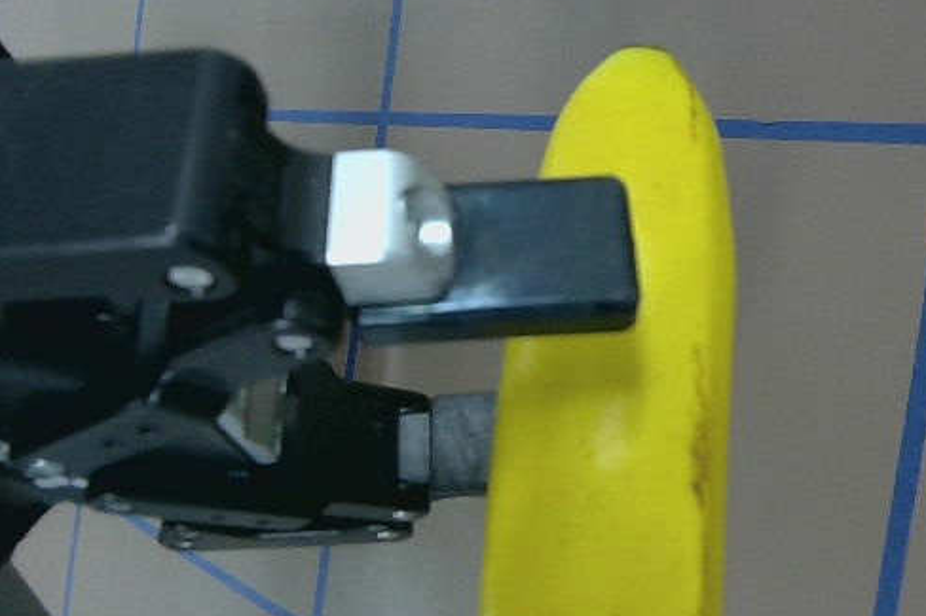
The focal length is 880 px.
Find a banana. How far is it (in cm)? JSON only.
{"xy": [604, 541], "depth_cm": 13.4}
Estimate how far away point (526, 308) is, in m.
0.127
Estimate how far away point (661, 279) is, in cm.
14.7
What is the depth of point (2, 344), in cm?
13.8
